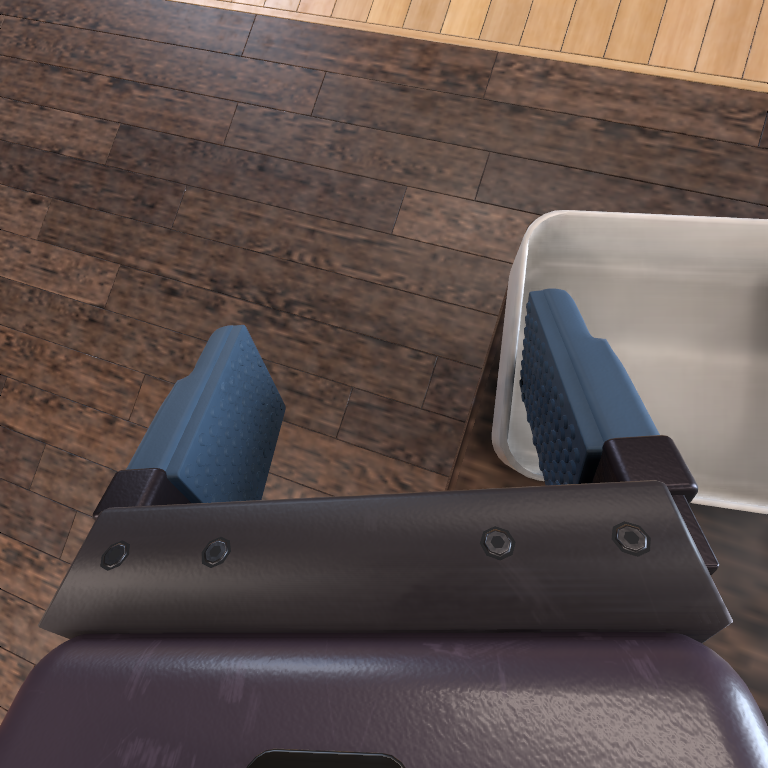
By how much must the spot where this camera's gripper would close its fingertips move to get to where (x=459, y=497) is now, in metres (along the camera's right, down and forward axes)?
(0.010, 0.026, -0.066)

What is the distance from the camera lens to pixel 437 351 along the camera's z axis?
2.999 ft

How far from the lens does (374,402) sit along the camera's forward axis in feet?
3.028

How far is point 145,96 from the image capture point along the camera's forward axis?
1.100 m

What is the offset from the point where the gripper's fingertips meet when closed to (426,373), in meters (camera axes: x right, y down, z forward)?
(0.091, -0.014, 0.781)

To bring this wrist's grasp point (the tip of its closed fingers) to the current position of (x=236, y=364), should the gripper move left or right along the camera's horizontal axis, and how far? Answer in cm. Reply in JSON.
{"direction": "left", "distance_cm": 4.2}

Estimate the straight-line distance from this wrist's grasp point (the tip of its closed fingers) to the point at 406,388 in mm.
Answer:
786

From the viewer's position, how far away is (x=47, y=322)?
1.071 m

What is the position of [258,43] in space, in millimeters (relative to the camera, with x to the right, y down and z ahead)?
(-319, -866, 1065)

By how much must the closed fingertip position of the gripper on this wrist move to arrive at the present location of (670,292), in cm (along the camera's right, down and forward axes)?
(10.5, -2.6, 2.6)

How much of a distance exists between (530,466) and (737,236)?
0.320 feet

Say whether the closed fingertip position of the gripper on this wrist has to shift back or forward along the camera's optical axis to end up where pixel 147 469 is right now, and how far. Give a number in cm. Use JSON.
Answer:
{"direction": "back", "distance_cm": 4.4}

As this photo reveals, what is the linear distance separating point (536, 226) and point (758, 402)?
0.337ft

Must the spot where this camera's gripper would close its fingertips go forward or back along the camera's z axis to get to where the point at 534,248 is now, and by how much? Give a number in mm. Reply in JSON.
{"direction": "forward", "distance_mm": 24}

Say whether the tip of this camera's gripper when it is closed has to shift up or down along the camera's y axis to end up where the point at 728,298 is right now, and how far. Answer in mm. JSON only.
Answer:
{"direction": "up", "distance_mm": 23}

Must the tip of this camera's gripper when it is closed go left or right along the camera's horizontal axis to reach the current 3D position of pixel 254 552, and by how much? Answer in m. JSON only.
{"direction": "left", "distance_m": 0.022}

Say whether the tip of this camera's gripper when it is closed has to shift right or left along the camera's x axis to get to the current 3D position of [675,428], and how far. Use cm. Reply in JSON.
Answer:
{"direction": "right", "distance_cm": 10.4}

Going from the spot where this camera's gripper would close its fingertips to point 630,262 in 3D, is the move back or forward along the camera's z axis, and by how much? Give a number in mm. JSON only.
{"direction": "forward", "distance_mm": 25}

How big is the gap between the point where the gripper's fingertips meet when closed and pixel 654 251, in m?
0.102

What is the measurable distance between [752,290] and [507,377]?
103mm
